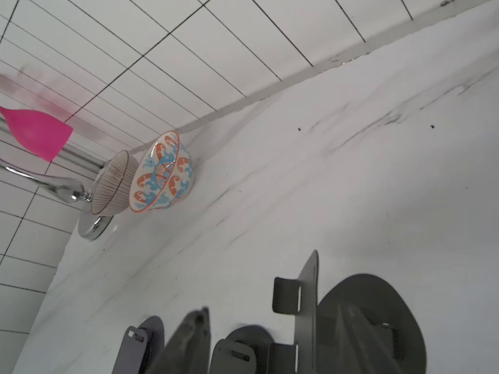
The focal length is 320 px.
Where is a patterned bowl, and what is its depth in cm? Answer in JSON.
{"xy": [172, 183], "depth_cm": 44.2}
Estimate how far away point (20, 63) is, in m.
0.582
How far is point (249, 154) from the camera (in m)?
0.434
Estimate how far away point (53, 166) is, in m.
0.847
